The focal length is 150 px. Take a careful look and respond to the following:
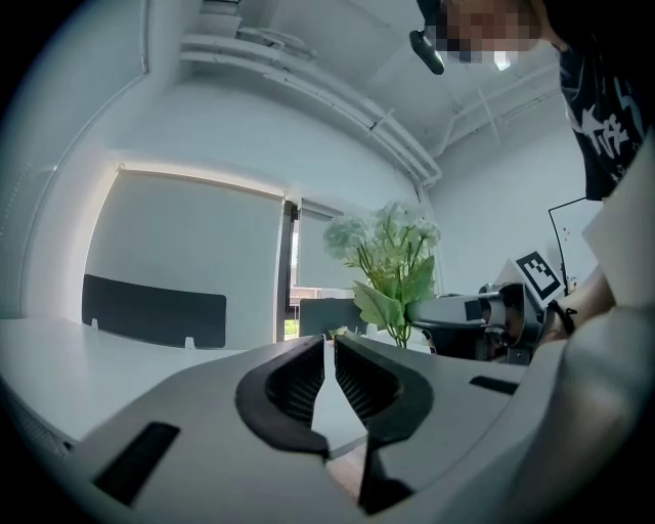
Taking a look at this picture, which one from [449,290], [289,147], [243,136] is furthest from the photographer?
[449,290]

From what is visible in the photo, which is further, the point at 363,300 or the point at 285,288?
the point at 285,288

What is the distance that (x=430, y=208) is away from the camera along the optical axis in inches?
78.27

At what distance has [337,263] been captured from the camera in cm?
120.3

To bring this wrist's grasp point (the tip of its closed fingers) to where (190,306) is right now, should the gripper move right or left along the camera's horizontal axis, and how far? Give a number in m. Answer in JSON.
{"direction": "left", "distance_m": 0.574}

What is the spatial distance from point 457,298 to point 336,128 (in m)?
1.917

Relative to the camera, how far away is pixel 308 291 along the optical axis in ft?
3.613

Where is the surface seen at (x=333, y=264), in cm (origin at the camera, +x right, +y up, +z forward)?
(4.5, -2.2, 117.6)

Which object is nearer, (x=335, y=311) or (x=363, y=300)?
(x=363, y=300)

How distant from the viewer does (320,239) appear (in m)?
1.166

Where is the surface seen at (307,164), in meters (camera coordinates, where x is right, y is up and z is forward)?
(-0.147, 0.725, 1.031)

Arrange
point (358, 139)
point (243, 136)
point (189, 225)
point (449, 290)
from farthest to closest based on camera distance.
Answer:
point (449, 290)
point (358, 139)
point (243, 136)
point (189, 225)

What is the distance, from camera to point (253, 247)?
2.819 feet

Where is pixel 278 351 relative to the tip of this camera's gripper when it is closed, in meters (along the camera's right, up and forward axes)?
(-0.037, 0.000, -0.028)

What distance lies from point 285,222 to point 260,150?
20.76 inches

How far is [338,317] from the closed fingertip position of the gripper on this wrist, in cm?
75.7

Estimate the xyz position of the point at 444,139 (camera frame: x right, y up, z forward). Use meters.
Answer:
(1.657, 1.727, 1.521)

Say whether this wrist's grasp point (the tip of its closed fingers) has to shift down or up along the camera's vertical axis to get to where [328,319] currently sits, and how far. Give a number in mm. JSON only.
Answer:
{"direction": "down", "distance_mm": 257}

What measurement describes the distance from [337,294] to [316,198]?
783mm

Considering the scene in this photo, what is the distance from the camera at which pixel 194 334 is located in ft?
1.614

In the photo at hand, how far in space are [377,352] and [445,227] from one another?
2.469 m

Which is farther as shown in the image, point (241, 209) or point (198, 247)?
point (241, 209)

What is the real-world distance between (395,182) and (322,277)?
1526 millimetres

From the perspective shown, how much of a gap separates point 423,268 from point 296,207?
1.164 meters

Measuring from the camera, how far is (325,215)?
1.231m

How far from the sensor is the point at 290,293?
1.017 metres

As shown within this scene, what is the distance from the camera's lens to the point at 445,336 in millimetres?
138
